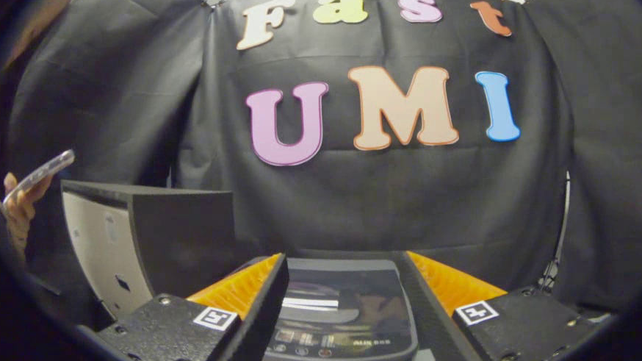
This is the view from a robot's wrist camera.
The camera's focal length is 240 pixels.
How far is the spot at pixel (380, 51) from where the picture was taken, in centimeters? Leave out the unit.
67.0
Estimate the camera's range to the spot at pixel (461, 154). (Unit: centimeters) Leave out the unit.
64.7
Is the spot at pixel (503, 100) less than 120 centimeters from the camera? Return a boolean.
true
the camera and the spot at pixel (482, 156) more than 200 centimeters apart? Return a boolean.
false
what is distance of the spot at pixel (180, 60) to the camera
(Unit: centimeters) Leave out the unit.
74.1
